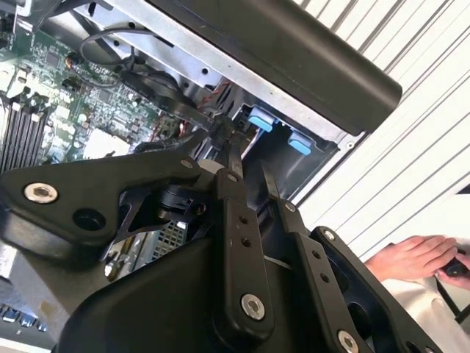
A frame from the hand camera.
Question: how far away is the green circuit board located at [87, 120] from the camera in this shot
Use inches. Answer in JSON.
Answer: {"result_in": 13.4}

